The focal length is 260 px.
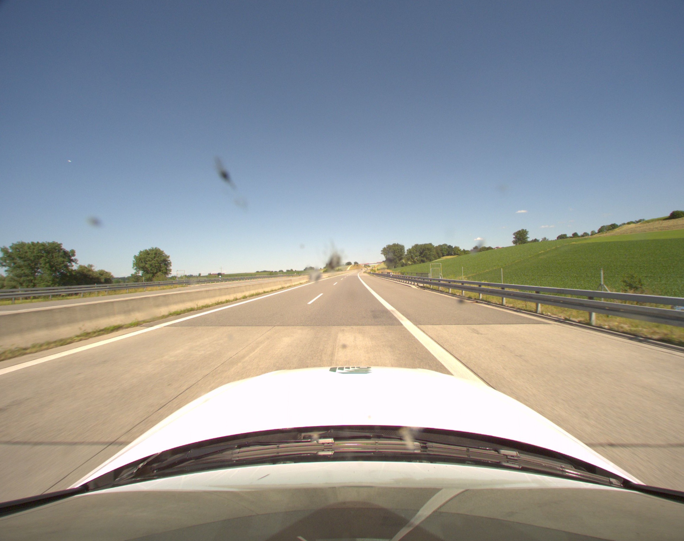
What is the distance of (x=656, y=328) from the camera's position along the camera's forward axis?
20.5ft

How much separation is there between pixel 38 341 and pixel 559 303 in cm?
1315

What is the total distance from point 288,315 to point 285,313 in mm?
331

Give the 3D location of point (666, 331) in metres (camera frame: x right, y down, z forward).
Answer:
(7.07, 1.37, 5.66)

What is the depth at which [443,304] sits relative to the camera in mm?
11408

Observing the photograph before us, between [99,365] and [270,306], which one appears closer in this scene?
[99,365]

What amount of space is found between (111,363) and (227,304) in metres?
8.26

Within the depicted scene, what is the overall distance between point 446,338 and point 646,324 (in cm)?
567

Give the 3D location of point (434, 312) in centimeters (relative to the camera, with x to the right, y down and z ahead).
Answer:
(318, 155, 925)

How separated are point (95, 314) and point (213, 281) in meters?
34.4

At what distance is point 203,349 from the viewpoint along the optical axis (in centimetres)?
509

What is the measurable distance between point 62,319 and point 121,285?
22285 millimetres

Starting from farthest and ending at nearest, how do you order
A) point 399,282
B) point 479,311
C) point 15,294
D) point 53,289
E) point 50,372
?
1. point 399,282
2. point 53,289
3. point 15,294
4. point 479,311
5. point 50,372

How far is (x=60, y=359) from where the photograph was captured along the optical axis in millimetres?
4638

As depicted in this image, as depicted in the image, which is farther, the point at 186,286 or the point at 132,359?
the point at 186,286

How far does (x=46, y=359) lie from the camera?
15.4 ft

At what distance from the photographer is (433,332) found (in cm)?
629

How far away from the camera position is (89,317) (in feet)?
21.8

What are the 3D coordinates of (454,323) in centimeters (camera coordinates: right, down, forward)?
(310, 154, 739)

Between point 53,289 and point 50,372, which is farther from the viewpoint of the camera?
point 53,289

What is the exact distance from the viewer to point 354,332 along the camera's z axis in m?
6.46

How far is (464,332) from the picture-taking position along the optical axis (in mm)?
6206

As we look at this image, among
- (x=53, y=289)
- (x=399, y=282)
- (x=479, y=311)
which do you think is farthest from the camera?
(x=399, y=282)
